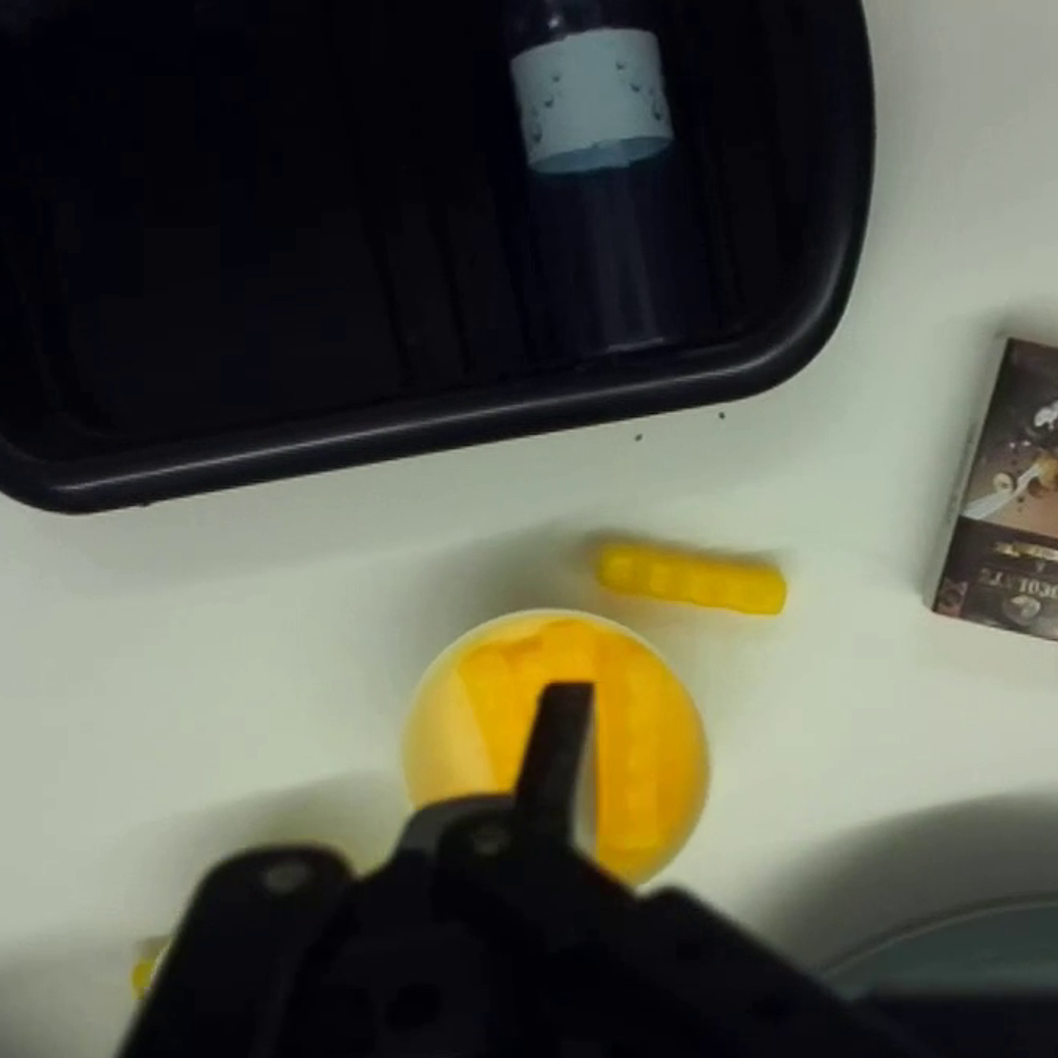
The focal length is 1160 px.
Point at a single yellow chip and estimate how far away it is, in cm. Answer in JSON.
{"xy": [690, 581], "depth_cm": 31.5}
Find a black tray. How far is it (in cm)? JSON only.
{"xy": [423, 434], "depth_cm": 29.5}
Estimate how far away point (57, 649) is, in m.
0.338
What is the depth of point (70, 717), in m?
0.342
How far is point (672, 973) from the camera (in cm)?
8.9
